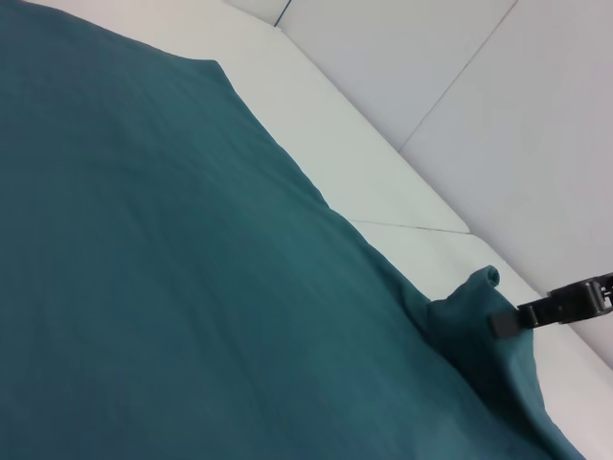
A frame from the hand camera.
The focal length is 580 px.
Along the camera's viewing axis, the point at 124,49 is 0.61 m out.
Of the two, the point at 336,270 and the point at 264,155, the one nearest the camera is the point at 336,270.
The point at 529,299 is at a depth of 0.79 m.
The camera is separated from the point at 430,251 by 0.71 m.
